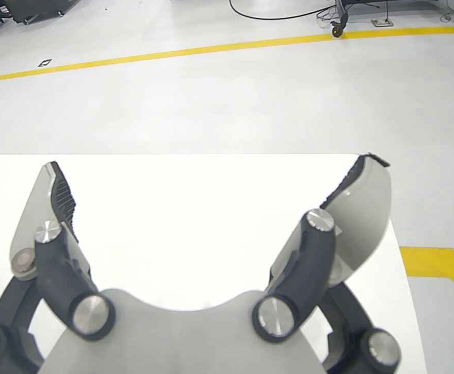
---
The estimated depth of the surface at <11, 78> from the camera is 1.97 m.
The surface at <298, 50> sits 1.67 m from the camera.
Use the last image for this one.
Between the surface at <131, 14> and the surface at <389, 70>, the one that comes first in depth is the surface at <389, 70>.
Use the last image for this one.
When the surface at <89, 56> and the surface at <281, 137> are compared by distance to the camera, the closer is the surface at <281, 137>.
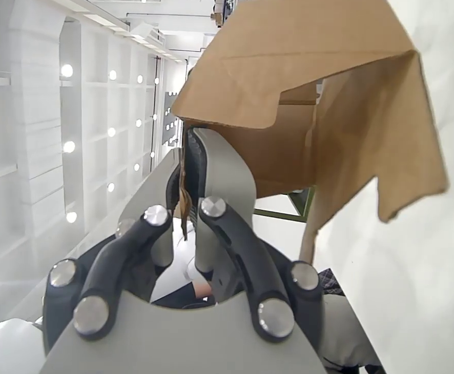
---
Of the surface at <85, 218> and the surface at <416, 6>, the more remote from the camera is the surface at <85, 218>.
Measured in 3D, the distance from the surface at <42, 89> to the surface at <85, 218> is 2.82 m.
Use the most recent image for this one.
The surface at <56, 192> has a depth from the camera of 4.19 m.
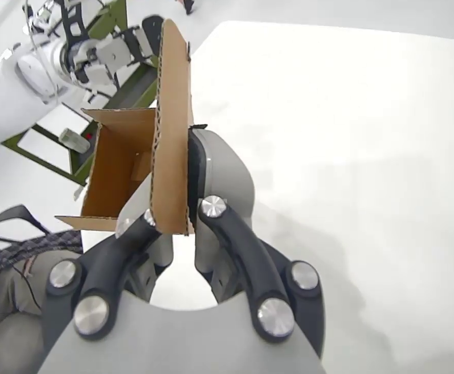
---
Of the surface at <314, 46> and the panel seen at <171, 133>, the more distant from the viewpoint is the surface at <314, 46>.
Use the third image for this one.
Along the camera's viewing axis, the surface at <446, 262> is 0.21 m out.
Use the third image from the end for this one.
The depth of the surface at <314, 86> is 1.46 m.
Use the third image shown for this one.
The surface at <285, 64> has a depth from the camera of 0.39 m.
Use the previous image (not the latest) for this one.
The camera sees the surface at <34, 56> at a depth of 3.29 m.
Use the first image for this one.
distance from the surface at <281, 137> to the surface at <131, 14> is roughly 2.43 m
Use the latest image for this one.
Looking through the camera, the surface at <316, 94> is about 0.34 m away.
